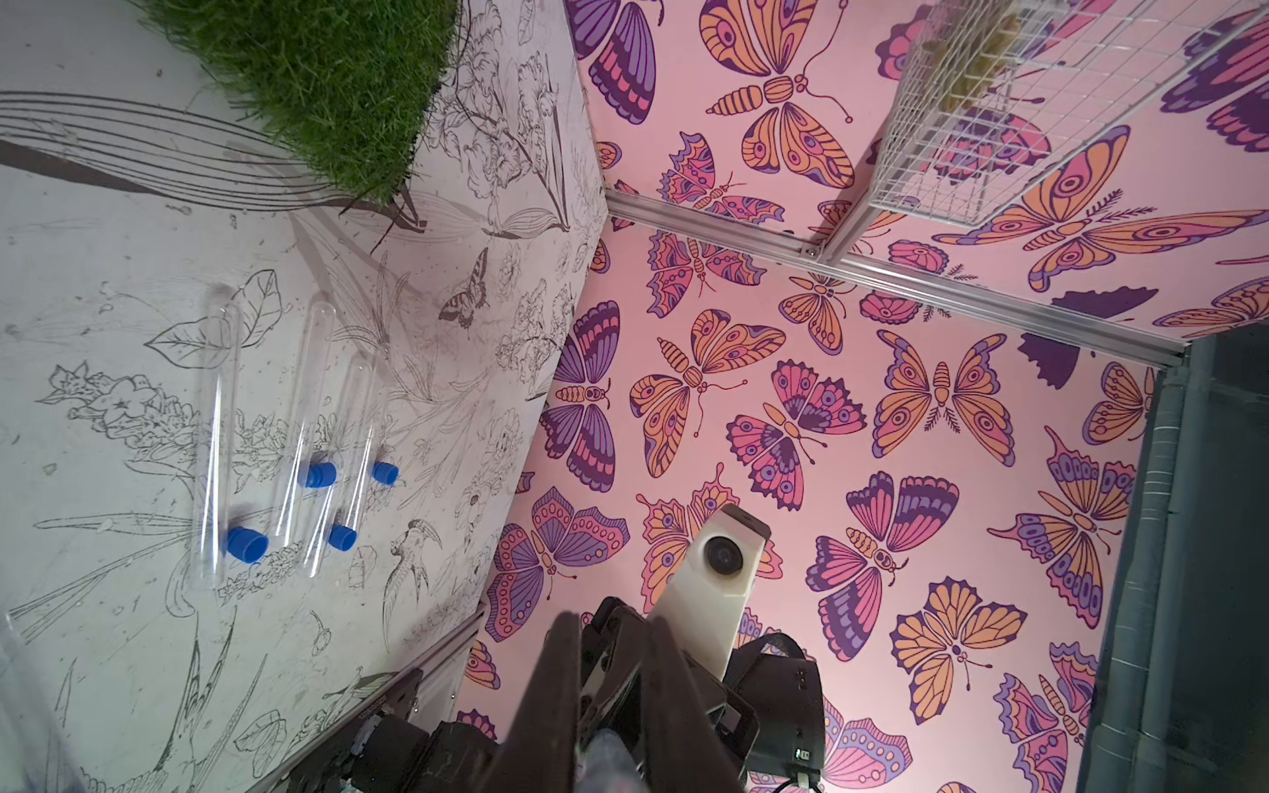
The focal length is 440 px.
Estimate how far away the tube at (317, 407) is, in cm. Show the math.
Real size: about 15.7 cm
Edges: (293, 542), (335, 309)
Size in the image = sqrt((335 - 293)^2 + (542 - 309)^2) = 237 px
Depth = focal length * real size / size in the image = 440 * 15.7 / 237 = 29.1 cm
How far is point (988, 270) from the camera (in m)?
0.687
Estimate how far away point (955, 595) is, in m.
0.700
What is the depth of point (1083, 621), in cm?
67.6
